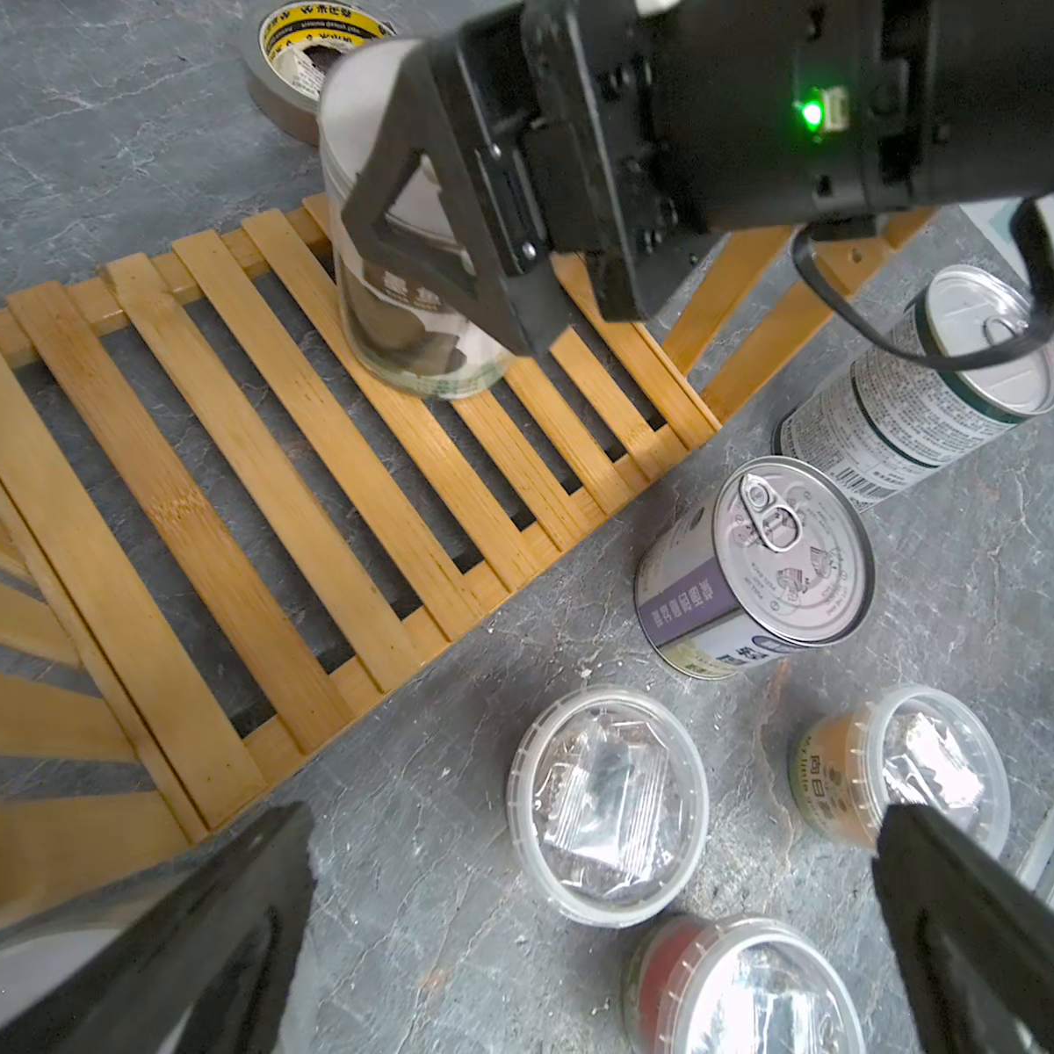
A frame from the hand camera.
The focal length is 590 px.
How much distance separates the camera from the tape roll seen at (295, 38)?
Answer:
Looks like 34.4 cm.
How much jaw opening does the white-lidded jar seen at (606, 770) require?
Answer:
About 7.0 cm.
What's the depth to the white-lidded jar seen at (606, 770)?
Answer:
Roughly 20.1 cm.
